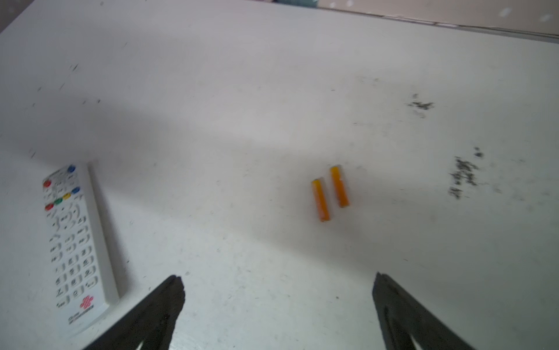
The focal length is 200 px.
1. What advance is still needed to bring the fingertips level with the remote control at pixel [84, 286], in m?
0.065 m
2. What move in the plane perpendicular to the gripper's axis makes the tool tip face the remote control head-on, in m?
left 0.189 m, down 0.093 m
